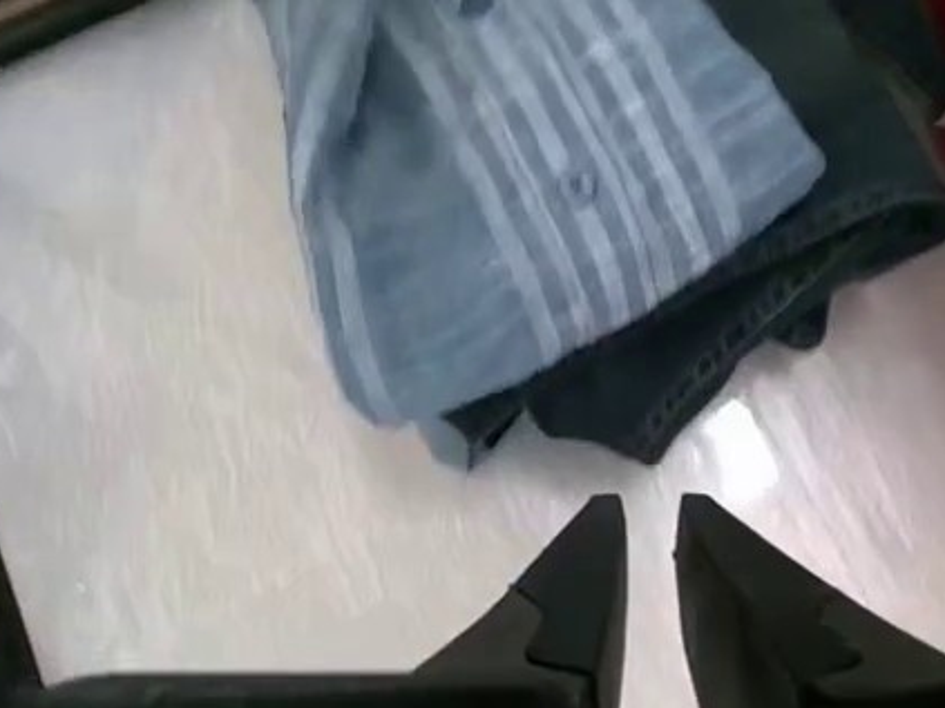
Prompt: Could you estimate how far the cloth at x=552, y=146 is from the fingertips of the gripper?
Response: Approximately 0.216 metres.

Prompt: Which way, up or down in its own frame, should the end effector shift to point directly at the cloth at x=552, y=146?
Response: Up.

